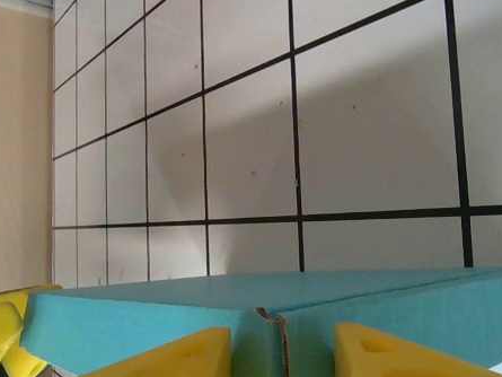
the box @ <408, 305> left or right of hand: right
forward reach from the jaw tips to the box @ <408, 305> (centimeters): 2.0
